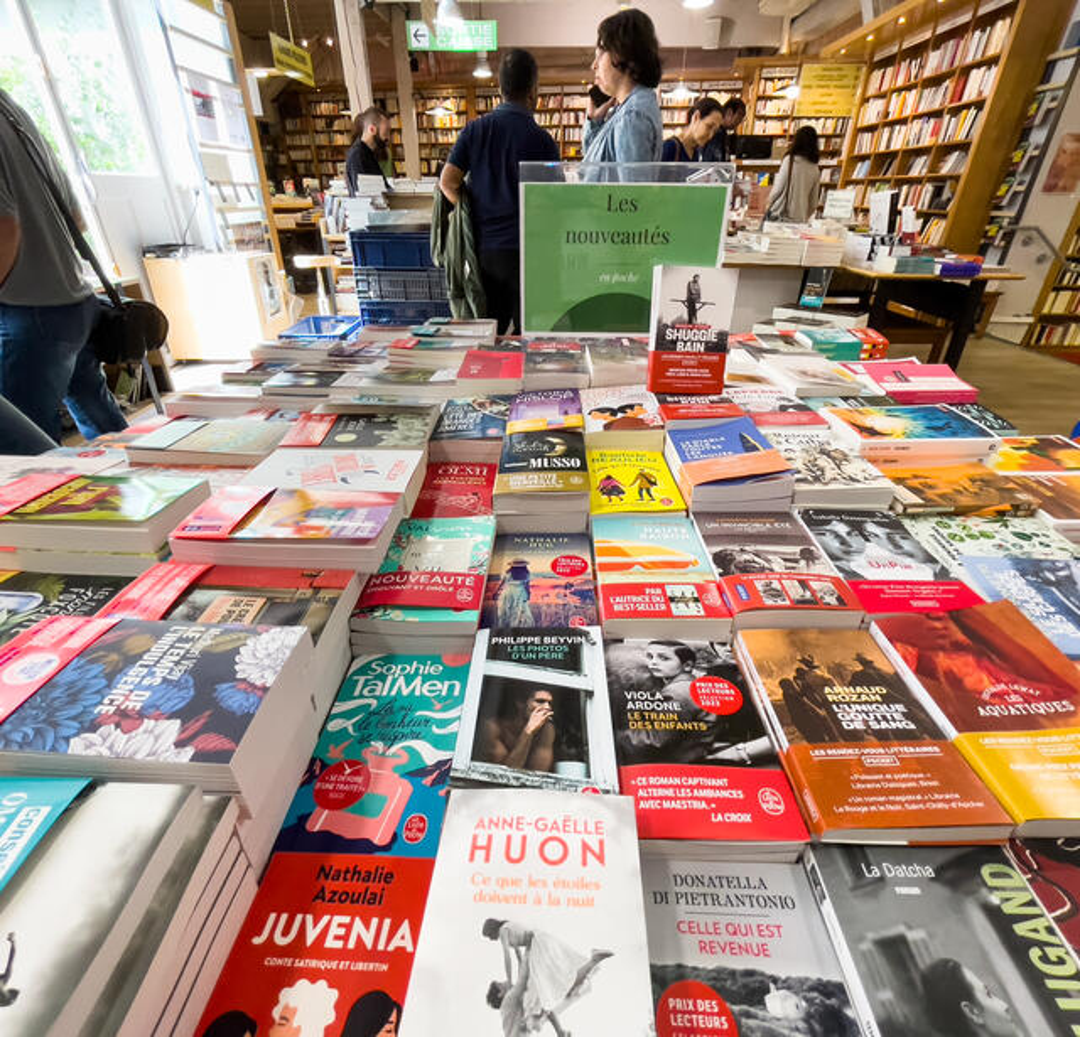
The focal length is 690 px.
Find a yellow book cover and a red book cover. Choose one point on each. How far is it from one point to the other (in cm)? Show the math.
Yellow book cover: at (631, 483), depth ≈ 75.6 cm
Red book cover: at (696, 746), depth ≈ 49.0 cm
Offset across the image ≈ 20.2 cm
Depth offset = 75.6 - 49.0 = 26.6 cm
Distance = sqrt(offset across the image^2 + depth offset^2) = sqrt(20.2^2 + 26.6^2) = 33.4 cm
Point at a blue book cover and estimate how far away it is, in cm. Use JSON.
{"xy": [382, 759], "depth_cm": 51.0}
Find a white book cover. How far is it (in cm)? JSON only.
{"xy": [338, 469], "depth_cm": 70.5}
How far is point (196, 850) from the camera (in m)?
0.378
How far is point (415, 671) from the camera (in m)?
0.580
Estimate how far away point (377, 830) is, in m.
0.468
